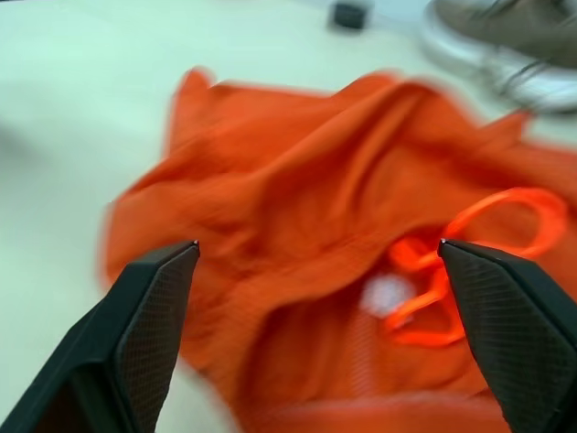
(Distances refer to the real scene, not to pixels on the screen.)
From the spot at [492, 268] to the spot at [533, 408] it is 0.03 meters.
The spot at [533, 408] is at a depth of 0.07 meters.
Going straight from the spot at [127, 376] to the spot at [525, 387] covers 0.07 meters.
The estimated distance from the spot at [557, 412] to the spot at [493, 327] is 0.02 meters.
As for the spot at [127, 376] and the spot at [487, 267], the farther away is the spot at [487, 267].
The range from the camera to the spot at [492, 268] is 0.08 meters.
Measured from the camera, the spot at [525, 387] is 0.07 meters away.
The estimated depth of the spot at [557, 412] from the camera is 0.06 meters.
